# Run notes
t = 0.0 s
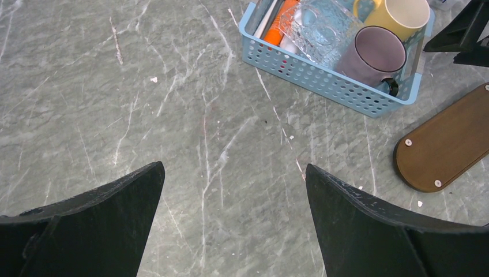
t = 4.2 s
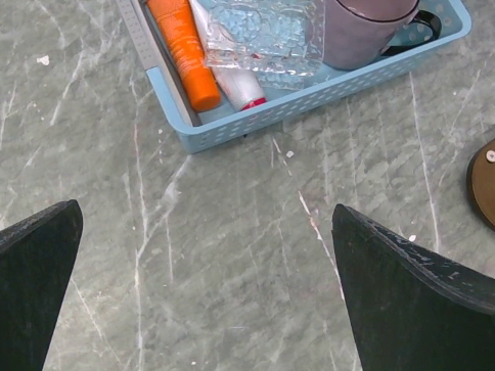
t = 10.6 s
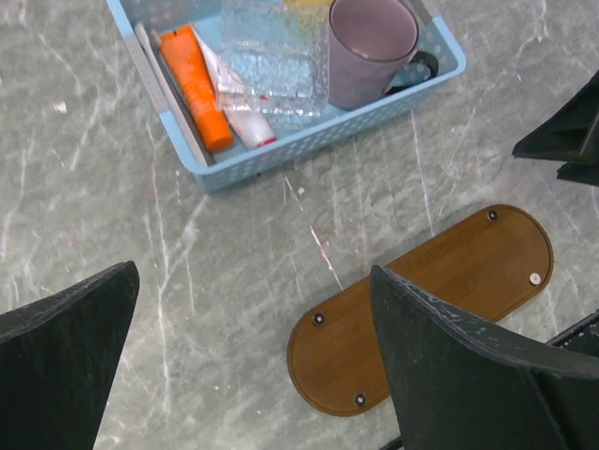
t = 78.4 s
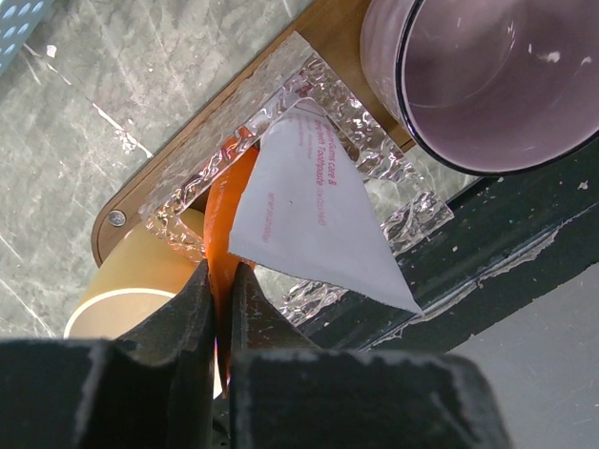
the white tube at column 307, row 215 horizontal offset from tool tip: right 22 mm
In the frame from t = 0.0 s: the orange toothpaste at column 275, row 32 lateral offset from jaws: right 60 mm
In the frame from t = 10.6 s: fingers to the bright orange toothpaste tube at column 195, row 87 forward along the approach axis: 283 mm
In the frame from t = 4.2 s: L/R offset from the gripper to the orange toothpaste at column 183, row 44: left 35 mm
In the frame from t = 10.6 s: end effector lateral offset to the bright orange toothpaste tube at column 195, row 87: left 70 mm
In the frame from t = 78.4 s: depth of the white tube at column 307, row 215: 113 mm
